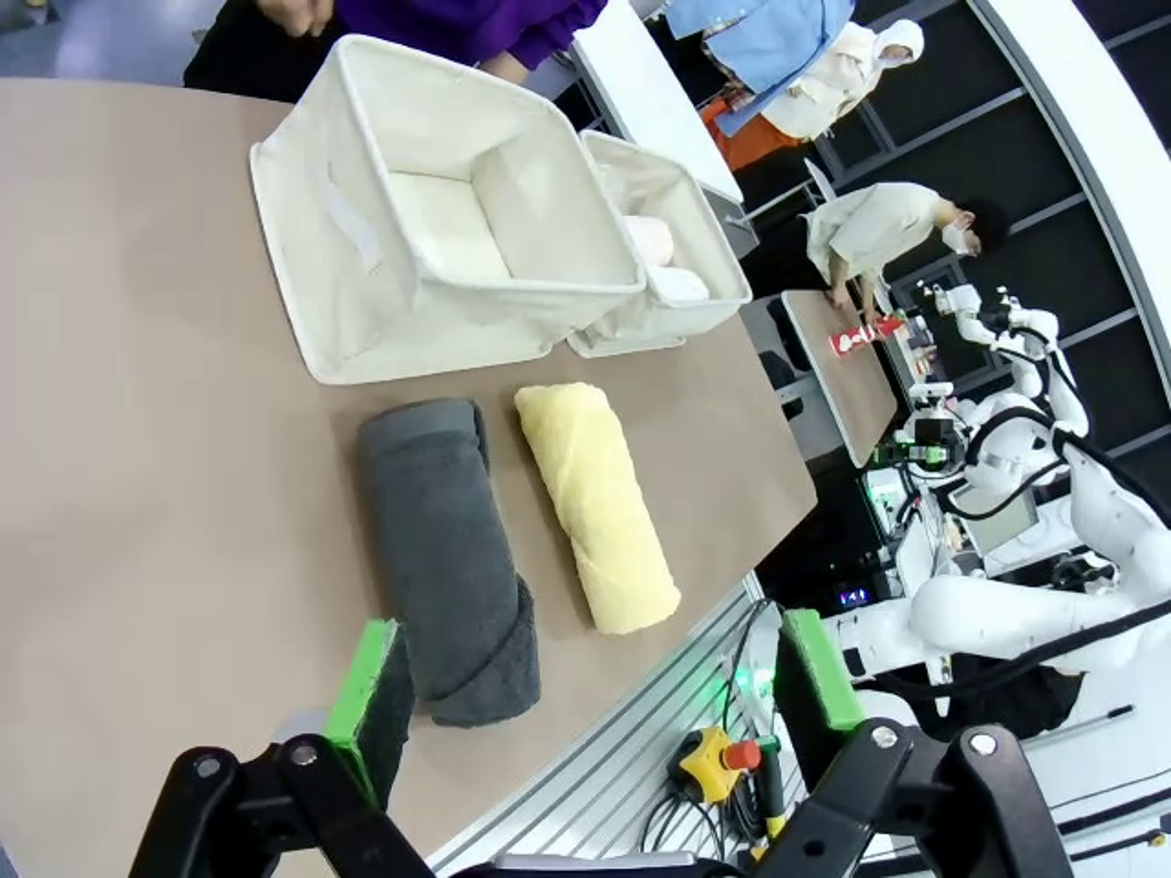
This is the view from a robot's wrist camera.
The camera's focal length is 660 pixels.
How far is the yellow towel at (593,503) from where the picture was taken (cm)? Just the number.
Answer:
53.9
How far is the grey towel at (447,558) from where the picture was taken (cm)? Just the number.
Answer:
38.9
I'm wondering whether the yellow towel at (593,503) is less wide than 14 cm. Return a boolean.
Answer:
True
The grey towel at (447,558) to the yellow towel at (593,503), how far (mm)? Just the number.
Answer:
176
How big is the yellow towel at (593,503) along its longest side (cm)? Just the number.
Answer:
21.4
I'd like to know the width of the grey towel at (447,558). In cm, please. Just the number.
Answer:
8.6
